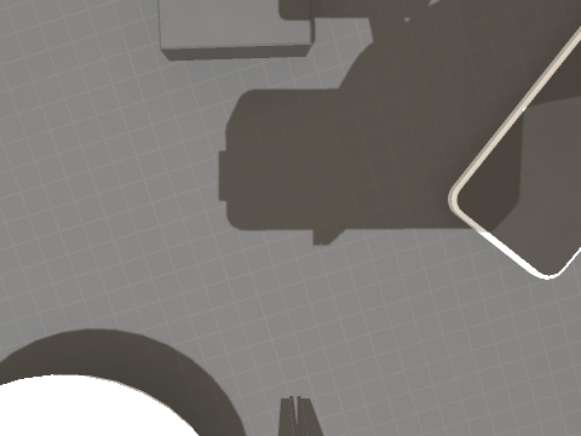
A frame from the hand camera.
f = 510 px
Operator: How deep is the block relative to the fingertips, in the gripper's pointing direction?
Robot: About 103 millimeters
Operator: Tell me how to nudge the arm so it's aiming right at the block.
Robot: 21 millimeters left / 126 millimeters up
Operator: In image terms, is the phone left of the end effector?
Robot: No
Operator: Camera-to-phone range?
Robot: About 251 millimeters
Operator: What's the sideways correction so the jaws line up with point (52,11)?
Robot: 112 millimeters left
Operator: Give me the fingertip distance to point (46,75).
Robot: About 206 millimeters
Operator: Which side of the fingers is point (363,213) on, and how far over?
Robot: 43 millimeters right
